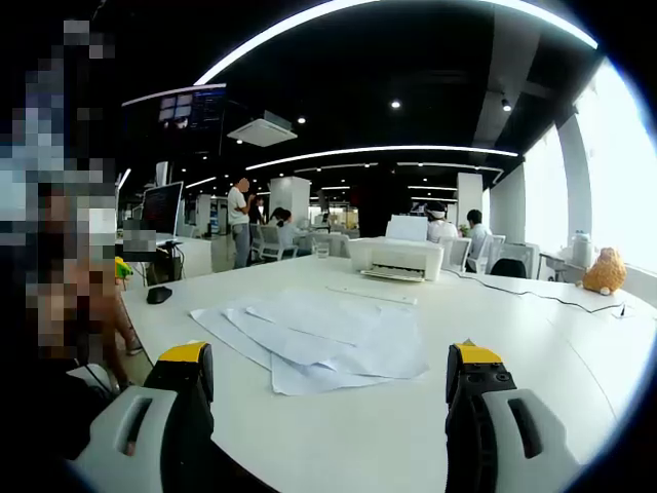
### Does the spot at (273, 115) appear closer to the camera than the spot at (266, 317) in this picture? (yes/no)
no

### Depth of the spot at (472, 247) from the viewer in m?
The camera is 2.29 m from the spot at (472, 247).

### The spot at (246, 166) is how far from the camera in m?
Estimated at 5.07 m.

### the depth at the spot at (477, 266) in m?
It's roughly 2.19 m from the lens.

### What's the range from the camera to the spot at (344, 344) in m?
I'd estimate 0.36 m.

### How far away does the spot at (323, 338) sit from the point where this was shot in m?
Looks like 0.39 m.

